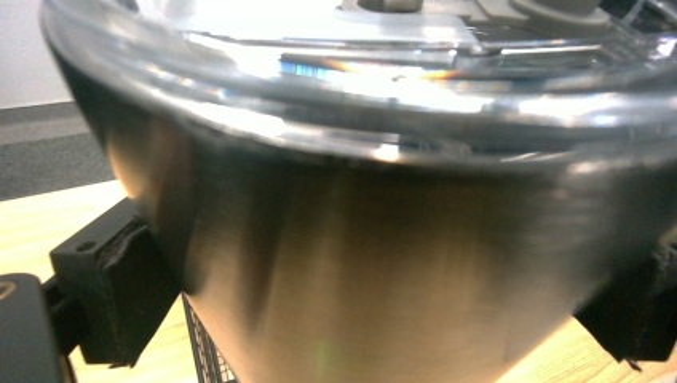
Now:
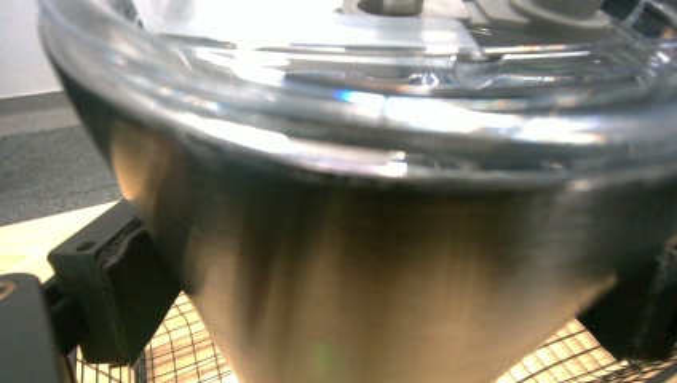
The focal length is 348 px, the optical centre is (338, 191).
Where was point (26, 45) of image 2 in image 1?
[32, 59]
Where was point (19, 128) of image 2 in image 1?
[21, 137]
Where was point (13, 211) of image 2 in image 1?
hidden
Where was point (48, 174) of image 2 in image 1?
[50, 179]
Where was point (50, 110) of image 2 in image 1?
[51, 120]
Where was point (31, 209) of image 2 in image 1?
hidden
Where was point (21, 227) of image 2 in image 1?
[88, 188]
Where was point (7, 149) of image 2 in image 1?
[9, 156]
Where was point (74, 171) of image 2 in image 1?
[75, 176]
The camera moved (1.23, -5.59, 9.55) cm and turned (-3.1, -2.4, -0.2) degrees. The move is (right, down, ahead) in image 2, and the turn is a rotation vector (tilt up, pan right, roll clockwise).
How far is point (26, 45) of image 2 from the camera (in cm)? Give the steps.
In image 1: (32, 59)
Lens distortion: small
Without the rotation = (32, 59) rotated by (3.1, 2.4, 0.2) degrees = (51, 41)
Disparity in x = 51 - 26 = 25 px
Pixels from centre = 51 - 338 = -287 px
Depth = (focal length × move right - pixels from centre × move ahead) / disparity = (348 × 1.23 - (-287) × 9.55) / 25 = (428.04 - (-2740.85)) / 25 = 3168.89 / 25 = 126.8 cm
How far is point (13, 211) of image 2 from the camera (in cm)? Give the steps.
In image 1: hidden, so can't triangulate
Depth ≈ 105.9 cm
